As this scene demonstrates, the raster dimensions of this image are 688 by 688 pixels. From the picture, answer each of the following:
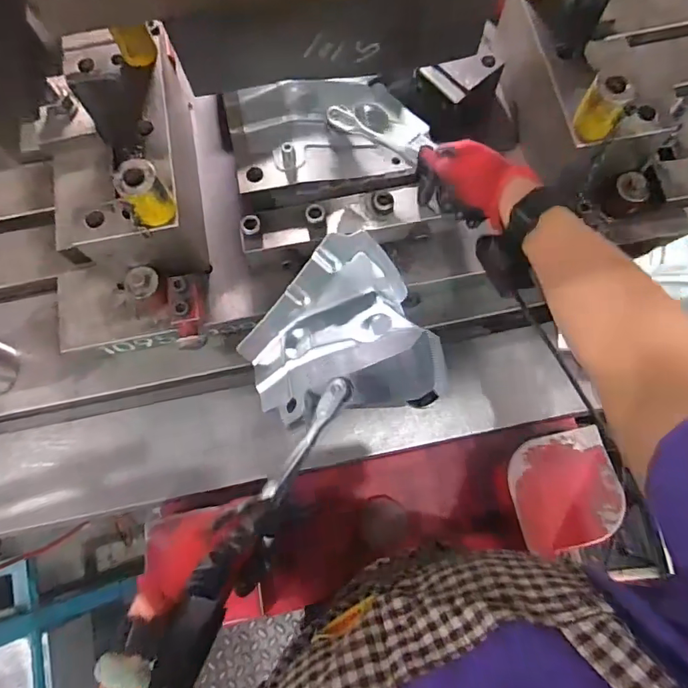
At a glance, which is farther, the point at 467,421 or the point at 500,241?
the point at 467,421

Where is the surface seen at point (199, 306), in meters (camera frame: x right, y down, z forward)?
(-0.173, -0.045, 0.586)

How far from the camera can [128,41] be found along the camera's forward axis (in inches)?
20.68

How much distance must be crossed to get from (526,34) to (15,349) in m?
0.726

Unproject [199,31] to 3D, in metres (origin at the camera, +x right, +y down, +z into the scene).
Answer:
(-0.101, -0.217, 0.342)

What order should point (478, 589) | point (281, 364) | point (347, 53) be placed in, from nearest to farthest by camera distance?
point (478, 589), point (347, 53), point (281, 364)

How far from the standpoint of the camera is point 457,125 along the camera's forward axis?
62.1 cm

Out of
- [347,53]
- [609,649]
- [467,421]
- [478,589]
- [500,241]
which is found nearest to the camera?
[609,649]

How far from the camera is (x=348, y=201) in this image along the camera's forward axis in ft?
1.873

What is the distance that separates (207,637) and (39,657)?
2.240 ft

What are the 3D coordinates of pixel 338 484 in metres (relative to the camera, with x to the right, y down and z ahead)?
(-0.007, 0.174, 0.609)

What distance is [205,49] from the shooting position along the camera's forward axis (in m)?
0.355

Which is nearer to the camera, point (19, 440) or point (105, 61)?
point (105, 61)

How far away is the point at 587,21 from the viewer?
23.44 inches

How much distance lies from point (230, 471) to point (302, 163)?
37.2 centimetres

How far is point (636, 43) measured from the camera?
0.699m

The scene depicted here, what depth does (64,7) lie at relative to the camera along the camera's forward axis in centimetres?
26.5

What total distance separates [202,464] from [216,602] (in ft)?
0.695

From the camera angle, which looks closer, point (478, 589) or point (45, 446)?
point (478, 589)

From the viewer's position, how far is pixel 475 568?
0.288 metres

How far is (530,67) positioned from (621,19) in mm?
395

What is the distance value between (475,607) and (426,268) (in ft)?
1.353

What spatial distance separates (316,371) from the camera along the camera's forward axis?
519 mm
